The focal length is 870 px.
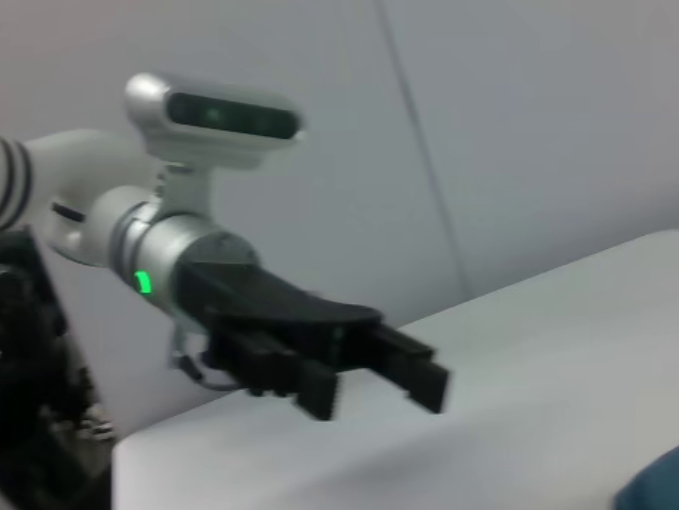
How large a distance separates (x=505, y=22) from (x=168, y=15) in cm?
34.0

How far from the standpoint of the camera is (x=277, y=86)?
34.46 inches

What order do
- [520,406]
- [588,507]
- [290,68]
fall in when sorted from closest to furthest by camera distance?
1. [588,507]
2. [520,406]
3. [290,68]

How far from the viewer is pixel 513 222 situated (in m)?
0.937

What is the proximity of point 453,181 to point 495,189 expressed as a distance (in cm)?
4.6

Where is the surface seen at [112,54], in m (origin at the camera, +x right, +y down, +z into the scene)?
(-0.217, -0.192, 0.836)

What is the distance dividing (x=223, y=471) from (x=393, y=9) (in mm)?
488

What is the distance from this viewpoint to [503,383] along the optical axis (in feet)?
2.122

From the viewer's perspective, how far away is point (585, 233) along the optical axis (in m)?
0.949

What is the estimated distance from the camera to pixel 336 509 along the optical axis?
0.546m

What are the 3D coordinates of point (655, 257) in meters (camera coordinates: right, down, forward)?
(0.290, 0.002, 0.820)

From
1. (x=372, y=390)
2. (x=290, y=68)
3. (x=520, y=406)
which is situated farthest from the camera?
(x=290, y=68)

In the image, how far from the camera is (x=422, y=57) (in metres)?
0.896

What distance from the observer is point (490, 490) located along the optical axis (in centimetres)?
50.7

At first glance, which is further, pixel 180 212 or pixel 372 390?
pixel 372 390

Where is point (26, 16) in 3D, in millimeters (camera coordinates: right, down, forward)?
(-291, -222, 814)

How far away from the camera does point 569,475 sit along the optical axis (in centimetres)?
49.5

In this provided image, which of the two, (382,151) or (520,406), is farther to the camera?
(382,151)

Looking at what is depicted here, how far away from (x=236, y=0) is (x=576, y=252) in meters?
0.441

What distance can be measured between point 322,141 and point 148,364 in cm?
28.1

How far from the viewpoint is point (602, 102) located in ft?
3.055

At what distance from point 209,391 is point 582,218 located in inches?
17.08
